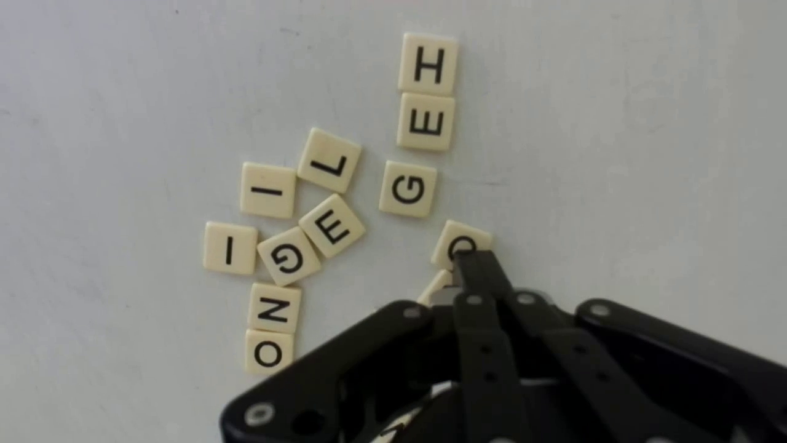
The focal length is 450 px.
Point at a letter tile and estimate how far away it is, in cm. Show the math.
Location: (333, 226)
Opposite edges: (311, 242), (353, 211)
Size in the image = √((353 − 311)² + (242 − 211)²) = 52 px
Actual size ≈ 2.0 cm
Distance = focal length × actual size / size in the image = 450 × 2.0 / 52 = 17.3 cm
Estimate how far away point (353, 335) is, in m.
0.110
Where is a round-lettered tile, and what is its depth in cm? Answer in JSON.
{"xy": [455, 239], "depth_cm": 17.6}
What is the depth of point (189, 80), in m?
0.156
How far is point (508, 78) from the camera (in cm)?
16.1
